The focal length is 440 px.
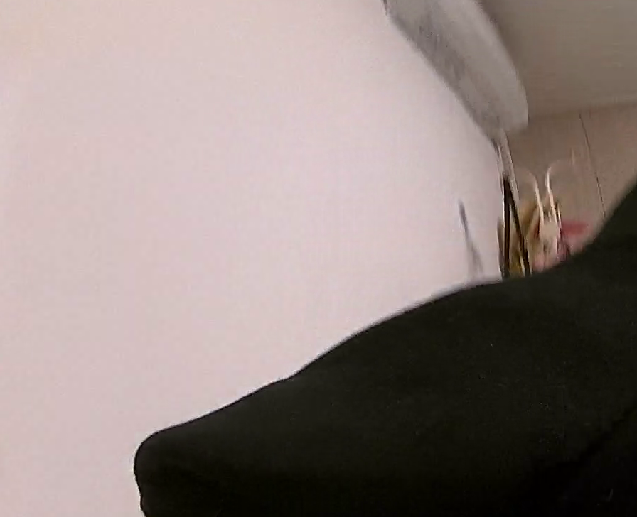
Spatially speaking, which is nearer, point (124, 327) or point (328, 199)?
point (124, 327)

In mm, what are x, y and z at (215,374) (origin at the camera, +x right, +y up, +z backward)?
(-93, -104, -380)

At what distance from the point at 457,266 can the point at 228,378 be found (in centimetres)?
65.8

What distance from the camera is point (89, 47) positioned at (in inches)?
12.87

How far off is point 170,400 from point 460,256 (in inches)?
29.78

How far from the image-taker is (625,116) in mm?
1720

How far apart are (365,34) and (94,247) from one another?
690mm

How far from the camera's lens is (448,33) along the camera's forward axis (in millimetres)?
1071

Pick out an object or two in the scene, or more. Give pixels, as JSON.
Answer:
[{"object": "large black garment", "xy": [532, 405]}]

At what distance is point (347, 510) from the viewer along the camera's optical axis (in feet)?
0.273

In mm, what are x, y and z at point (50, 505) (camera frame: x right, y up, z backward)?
(-197, -172, -238)

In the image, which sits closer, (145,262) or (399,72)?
(145,262)

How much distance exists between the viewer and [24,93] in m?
0.276

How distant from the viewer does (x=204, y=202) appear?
0.402 meters

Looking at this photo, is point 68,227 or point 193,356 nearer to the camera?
point 68,227

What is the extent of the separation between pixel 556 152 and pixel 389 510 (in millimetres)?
2223

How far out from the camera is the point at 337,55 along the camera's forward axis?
0.671 metres

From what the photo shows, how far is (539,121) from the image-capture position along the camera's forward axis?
1.957 m
